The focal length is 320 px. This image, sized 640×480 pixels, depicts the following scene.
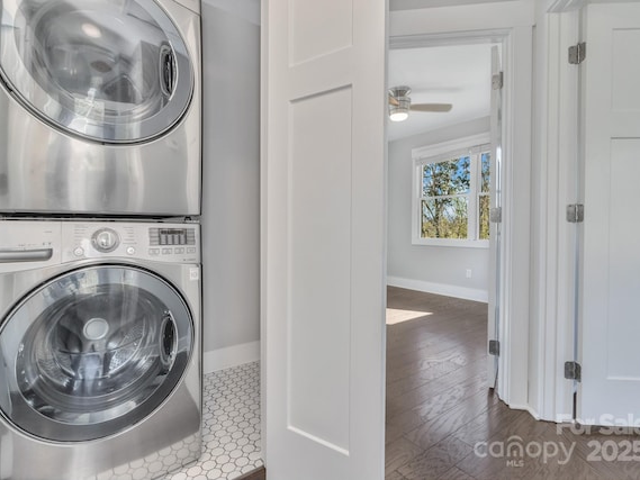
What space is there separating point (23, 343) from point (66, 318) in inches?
4.7

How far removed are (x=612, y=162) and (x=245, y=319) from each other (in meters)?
2.19

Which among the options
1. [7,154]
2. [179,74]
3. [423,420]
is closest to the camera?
[7,154]

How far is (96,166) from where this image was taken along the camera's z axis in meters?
1.09

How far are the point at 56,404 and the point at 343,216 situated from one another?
1096 millimetres

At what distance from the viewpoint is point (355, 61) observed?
3.35 ft

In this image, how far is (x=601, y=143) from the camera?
1572 mm

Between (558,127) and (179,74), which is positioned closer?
(179,74)

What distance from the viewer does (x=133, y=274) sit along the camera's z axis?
109 centimetres

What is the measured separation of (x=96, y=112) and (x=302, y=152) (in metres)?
0.72

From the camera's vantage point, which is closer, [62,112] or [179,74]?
[62,112]

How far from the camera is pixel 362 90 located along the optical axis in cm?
101

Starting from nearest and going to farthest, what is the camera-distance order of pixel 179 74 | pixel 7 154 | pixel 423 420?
1. pixel 7 154
2. pixel 179 74
3. pixel 423 420

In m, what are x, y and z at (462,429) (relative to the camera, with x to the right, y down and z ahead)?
(0.69, 0.92, 1.57)

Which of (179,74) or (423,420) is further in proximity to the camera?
(423,420)

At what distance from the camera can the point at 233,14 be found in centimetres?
210

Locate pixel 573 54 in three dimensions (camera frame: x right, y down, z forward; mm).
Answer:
(1256, -923, 1630)

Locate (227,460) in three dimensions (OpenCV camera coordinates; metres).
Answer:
(-0.36, 0.87, 1.25)

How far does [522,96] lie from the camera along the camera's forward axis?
5.75ft

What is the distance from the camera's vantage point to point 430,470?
1305 mm

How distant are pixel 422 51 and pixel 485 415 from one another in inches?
108

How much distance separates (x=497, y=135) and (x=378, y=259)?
1408 millimetres

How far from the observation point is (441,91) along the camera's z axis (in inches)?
141
